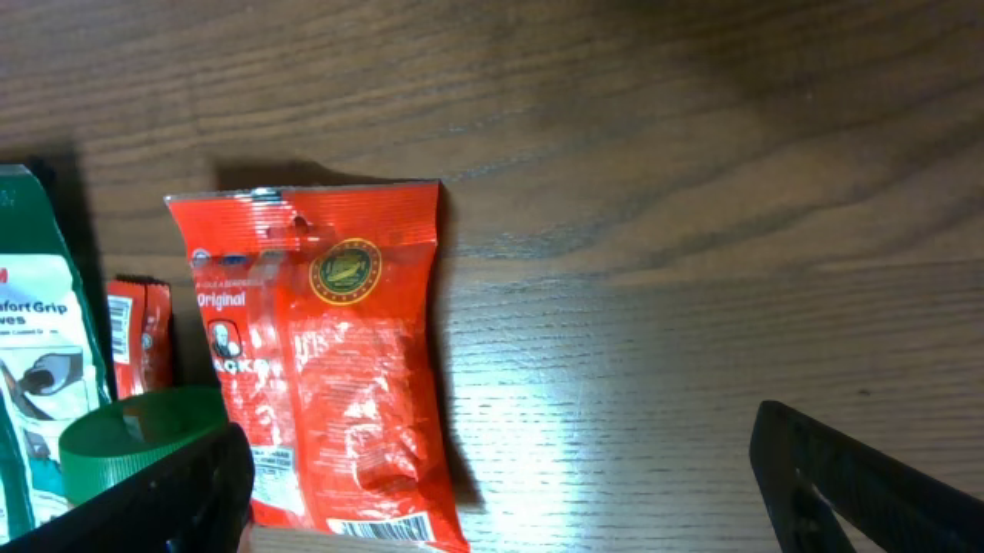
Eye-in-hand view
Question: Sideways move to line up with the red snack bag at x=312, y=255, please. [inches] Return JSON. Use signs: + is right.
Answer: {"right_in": -2.8}

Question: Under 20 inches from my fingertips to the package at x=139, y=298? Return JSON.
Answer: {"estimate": true}

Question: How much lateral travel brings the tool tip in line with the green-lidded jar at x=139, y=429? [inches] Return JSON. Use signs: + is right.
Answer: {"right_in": -5.9}

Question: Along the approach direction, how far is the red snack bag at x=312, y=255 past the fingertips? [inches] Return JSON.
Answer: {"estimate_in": 4.4}

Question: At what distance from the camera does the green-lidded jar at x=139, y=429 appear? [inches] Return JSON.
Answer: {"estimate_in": 8.3}

